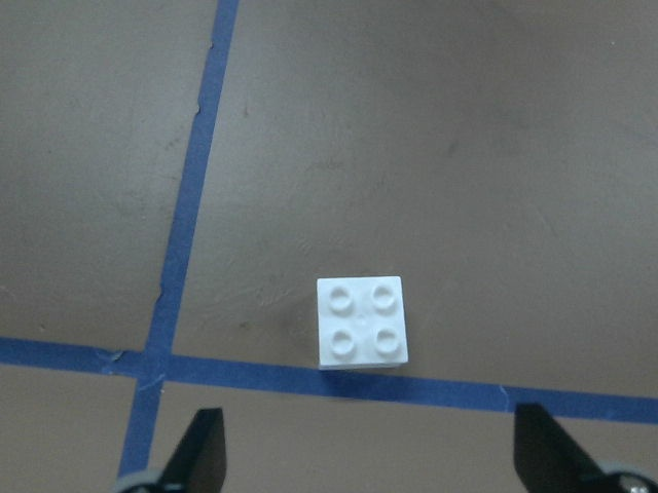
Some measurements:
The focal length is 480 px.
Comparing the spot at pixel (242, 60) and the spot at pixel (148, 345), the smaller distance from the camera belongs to the spot at pixel (148, 345).
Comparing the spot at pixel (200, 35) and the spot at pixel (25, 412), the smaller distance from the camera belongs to the spot at pixel (25, 412).
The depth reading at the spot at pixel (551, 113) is twenty-three centimetres.
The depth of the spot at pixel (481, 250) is twenty centimetres.
